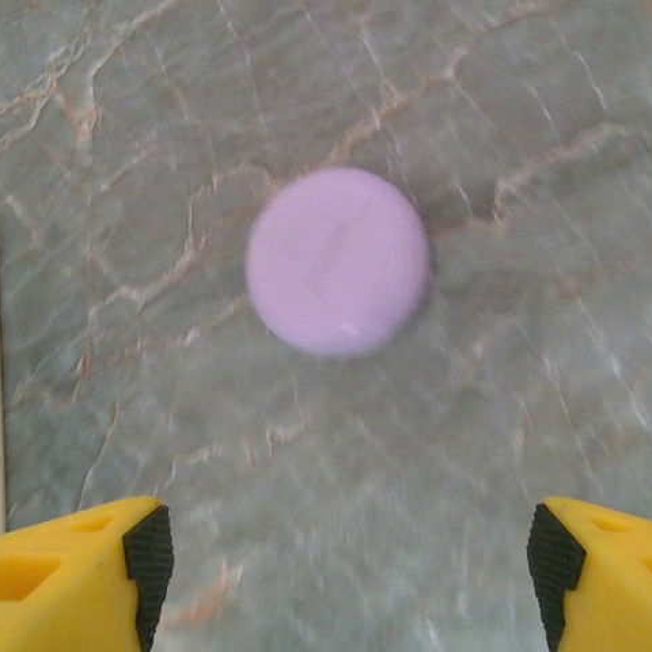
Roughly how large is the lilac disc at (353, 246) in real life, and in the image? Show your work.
Physical span ≈ 4.9 cm
Edge pixels: (271, 329), (403, 197)
Span in the image = √((403 - 271)² + (329 - 197)²) = 187 px
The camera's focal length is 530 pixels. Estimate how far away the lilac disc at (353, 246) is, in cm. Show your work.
Depth = focal length × physical span / span in the image = 530 × 4.9 / 187 = 13.9 cm
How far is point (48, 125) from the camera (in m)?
0.180
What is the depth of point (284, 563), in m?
0.162
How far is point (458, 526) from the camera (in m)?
0.149
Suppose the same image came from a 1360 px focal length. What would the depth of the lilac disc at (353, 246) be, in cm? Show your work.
Depth = focal length × physical span / span in the image = 1360 × 4.9 / 187 = 35.6 cm
